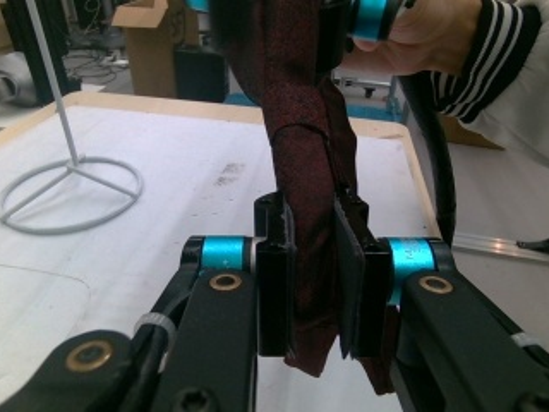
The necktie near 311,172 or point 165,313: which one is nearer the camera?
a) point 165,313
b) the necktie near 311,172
a
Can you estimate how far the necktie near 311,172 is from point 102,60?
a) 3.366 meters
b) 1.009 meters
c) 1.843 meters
a
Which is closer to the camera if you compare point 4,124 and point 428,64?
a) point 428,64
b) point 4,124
a
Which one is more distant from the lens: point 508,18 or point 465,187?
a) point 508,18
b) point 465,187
b
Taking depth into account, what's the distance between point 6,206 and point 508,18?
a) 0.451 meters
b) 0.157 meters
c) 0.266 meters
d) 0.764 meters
a
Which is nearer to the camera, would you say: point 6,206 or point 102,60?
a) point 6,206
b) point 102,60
a
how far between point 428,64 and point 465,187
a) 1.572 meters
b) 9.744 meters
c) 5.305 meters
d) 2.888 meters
a
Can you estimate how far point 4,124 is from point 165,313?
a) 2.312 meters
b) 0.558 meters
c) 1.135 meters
a
